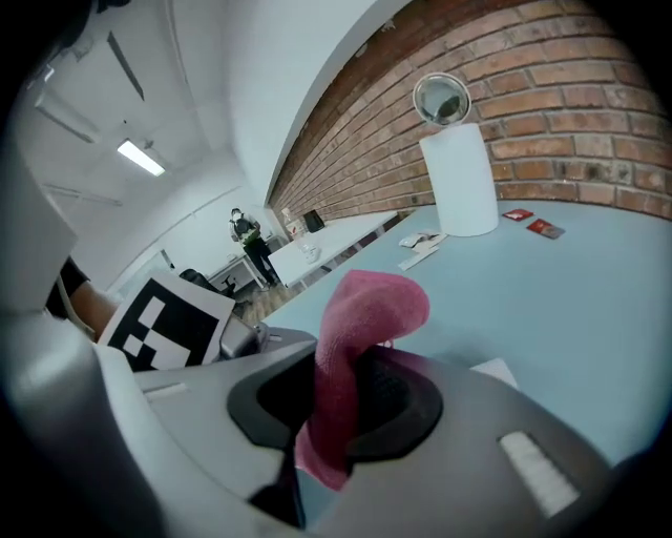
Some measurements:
The spot at pixel <317, 399> — depth? A rough figure will do. Somewhere near 8 cm.
In terms of distance from the camera, does the pink cloth at pixel <368, 305> exceed the spot at pixel <393, 269>? Return a boolean. False
distance from camera to the spot at pixel <285, 135>? A rough figure will do. The depth is 84 cm.
how far apart the spot at pixel <285, 371> and the pink cloth at pixel <368, 305>
A rough figure will do. Close to 6 cm.
Work out whether the spot at pixel <323, 236> or the spot at pixel <285, 371> is the more distant one. Looks like the spot at pixel <323, 236>.
How far is the spot at pixel <245, 283> from me, looking through this camera? A rough figure will do. Somewhere near 323 cm.
Tell me the distance between the spot at pixel <317, 399> and the spot at pixel <285, 135>. A rough figure will do. About 125 cm, straight-line.
Depth reading at the spot at pixel <381, 308>? A rough figure will do. Somewhere near 9 cm.
